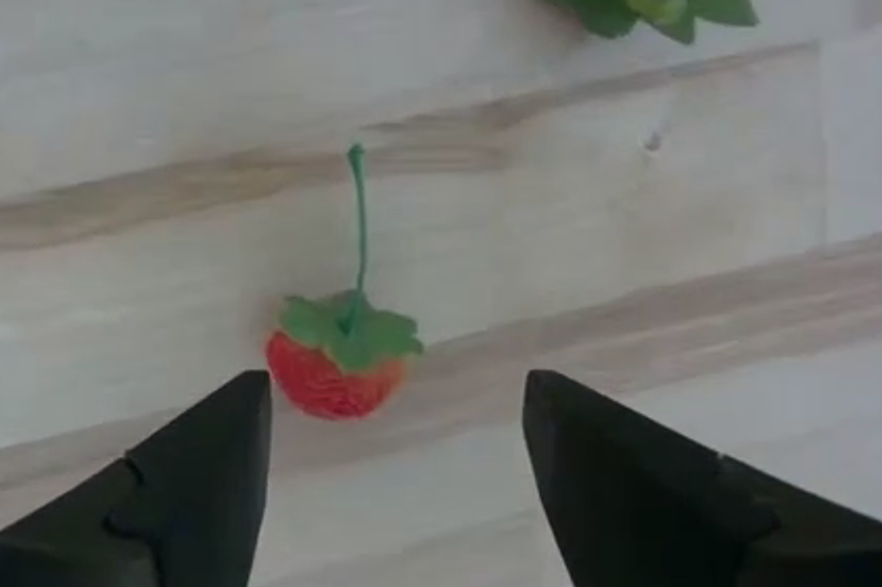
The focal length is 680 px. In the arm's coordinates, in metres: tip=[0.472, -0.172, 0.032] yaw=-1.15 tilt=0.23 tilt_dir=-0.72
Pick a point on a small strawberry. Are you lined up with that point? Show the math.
Small strawberry: pixel (337, 354)
Where the gripper would land: (375, 365)
Offset right in the image ~ -0.006 m
Offset up in the image ~ 0.003 m
Image right, in the arm's axes = (cos(yaw), sin(yaw)) = (cos(-1.15), sin(-1.15)) = (0.408, -0.913)
Image up, in the arm's axes = (-sin(yaw), cos(yaw)) = (0.913, 0.408)
Move = offset right * image right + offset up * image up = -0.006 * (0.408, -0.913) + 0.003 * (0.913, 0.408) = (0.000, 0.007) m
New position = tip + move = (0.472, -0.172) + (0.000, 0.007) = (0.472, -0.165) m
Distance to move = sqrt(0.000**2 + 0.007**2) = 0.007 m
Lined up (within 0.02 m)? 0.007 < 0.02, so yes
